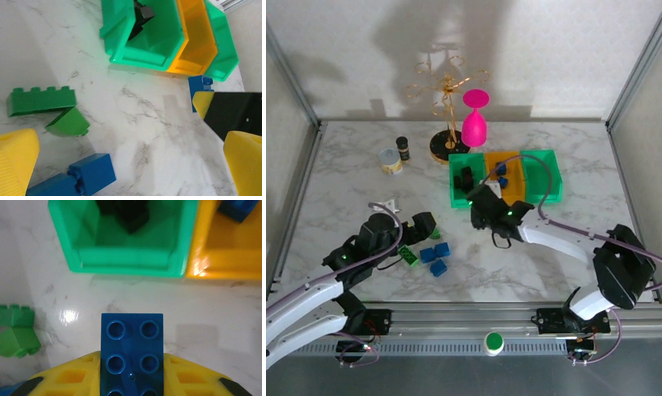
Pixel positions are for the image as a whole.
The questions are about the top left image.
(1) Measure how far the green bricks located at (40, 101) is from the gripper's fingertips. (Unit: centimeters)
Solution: The green bricks located at (40, 101) lies roughly 12.7 centimeters from the fingertips.
